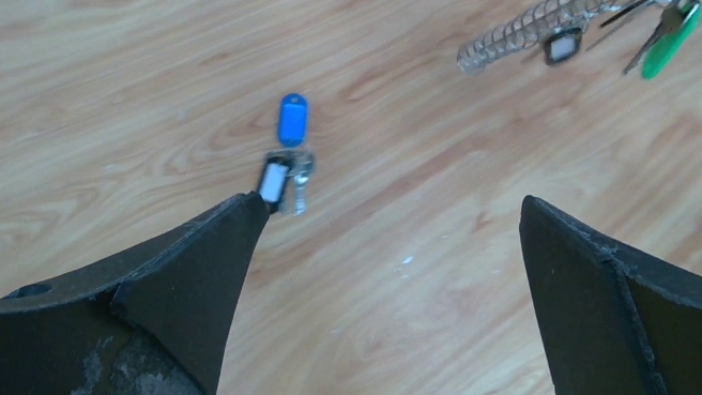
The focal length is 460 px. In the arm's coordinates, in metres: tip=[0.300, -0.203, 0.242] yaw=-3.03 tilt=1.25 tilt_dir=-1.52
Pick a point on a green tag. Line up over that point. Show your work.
Green tag: pixel (657, 56)
Where the gripper would land: (324, 271)
Gap right in the picture ≈ 0.155 m
Gap up in the picture ≈ 0.099 m
Picture right, in the arm's axes = (cos(yaw), sin(yaw)) = (cos(-3.03), sin(-3.03)) = (-0.994, -0.111)
Picture up, in the arm's axes = (-sin(yaw), cos(yaw)) = (0.111, -0.994)
Move = gap right * picture right + gap up * picture up = 0.155 * (-0.994, -0.111) + 0.099 * (0.111, -0.994) = (-0.143, -0.116) m
Goal = tip + move = (0.300, -0.203) + (-0.143, -0.116) = (0.157, -0.319) m
Distance to move = sqrt((-0.143)^2 + (-0.116)^2) = 0.184 m
Lined up to begin with (within 0.02 m)? 0.184 >= 0.02, so no
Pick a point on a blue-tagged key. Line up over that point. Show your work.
Blue-tagged key: pixel (292, 114)
Where the gripper would land: (324, 271)
Gap right in the picture ≈ -0.036 m
Gap up in the picture ≈ 0.127 m
Picture right, in the arm's axes = (cos(yaw), sin(yaw)) = (cos(-3.03), sin(-3.03)) = (-0.994, -0.111)
Picture up, in the arm's axes = (-sin(yaw), cos(yaw)) = (0.111, -0.994)
Move = gap right * picture right + gap up * picture up = -0.036 * (-0.994, -0.111) + 0.127 * (0.111, -0.994) = (0.050, -0.122) m
Goal = tip + move = (0.300, -0.203) + (0.050, -0.122) = (0.350, -0.325) m
Distance to move = sqrt(0.050^2 + (-0.122)^2) = 0.132 m
Lined up to begin with (within 0.02 m)? 0.132 >= 0.02, so no
